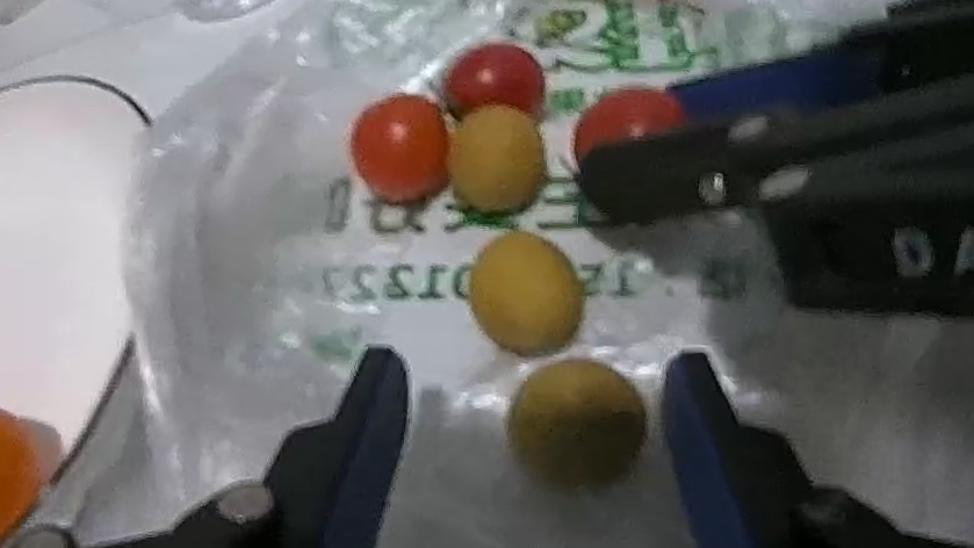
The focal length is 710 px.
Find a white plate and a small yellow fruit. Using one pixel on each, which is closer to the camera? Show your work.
White plate: pixel (15, 189), depth: about 19.3 cm
Small yellow fruit: pixel (499, 163), depth: about 17.1 cm
Comparison: 17.1 < 19.3
Answer: small yellow fruit
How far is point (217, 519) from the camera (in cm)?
7.1
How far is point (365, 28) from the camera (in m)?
0.216
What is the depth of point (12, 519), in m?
0.110
